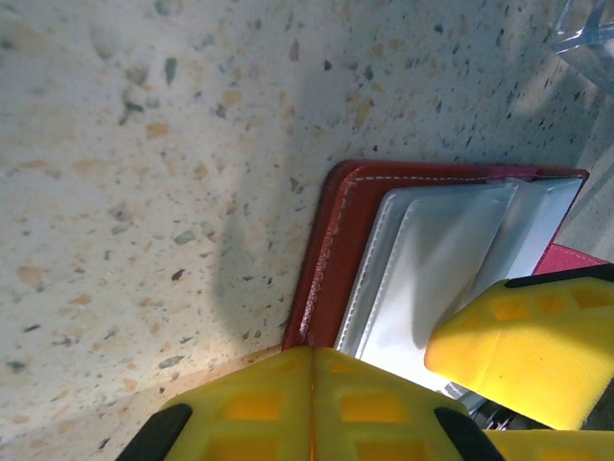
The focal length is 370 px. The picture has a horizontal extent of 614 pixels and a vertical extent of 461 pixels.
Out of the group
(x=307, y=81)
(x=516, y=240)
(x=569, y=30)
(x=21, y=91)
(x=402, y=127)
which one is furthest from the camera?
(x=516, y=240)

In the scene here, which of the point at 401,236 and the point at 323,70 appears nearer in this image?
the point at 323,70

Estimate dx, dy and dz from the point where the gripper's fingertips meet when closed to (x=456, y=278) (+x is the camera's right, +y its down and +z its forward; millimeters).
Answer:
(46, -19, 26)

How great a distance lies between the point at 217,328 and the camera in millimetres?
74

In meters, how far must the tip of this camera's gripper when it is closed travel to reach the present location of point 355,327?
0.015

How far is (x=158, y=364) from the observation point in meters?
0.069

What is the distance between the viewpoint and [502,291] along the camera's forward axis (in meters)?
0.129

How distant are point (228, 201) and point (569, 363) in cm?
11.7

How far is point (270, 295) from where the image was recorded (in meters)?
0.079

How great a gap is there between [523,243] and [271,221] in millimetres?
109

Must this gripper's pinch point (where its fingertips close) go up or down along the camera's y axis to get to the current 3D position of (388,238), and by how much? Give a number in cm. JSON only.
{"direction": "up", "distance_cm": 3.2}

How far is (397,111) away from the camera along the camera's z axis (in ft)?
0.251

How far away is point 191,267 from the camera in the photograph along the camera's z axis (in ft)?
0.206

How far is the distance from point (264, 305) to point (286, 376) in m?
0.015

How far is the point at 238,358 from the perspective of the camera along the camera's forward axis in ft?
0.272

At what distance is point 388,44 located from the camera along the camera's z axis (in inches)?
2.61

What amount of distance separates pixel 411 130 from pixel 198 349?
6.4cm

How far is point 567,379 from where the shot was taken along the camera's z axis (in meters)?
0.116

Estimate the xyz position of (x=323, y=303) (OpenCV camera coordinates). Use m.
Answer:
(0.004, 0.017, 0.085)

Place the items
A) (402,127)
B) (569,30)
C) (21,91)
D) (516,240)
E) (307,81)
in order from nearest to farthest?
(21,91)
(307,81)
(402,127)
(569,30)
(516,240)

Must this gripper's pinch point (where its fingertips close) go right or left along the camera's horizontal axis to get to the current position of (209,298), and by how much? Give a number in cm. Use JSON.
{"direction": "left", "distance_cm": 1.9}

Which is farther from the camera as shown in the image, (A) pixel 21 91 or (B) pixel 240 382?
(B) pixel 240 382

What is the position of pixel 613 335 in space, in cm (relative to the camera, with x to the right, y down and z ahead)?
(9.0, 3.1, 10.8)

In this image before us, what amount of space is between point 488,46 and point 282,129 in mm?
58

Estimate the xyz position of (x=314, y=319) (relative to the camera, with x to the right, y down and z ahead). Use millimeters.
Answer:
(2, 20, 85)

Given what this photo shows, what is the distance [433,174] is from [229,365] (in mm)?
64

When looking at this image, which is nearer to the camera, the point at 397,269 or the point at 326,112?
the point at 326,112
